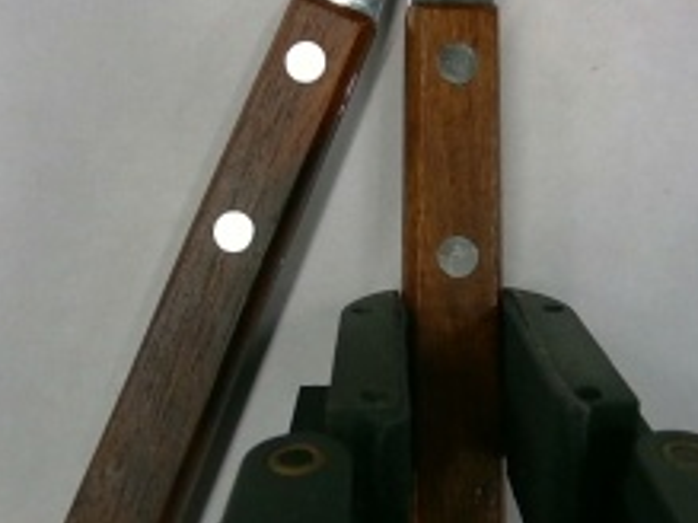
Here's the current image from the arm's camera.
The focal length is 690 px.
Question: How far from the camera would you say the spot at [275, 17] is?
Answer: It's 11.3 cm away.

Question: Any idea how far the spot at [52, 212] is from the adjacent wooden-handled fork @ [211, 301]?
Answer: Around 3.2 cm.

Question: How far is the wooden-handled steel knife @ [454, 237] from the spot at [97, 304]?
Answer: Roughly 6.0 cm in a straight line.

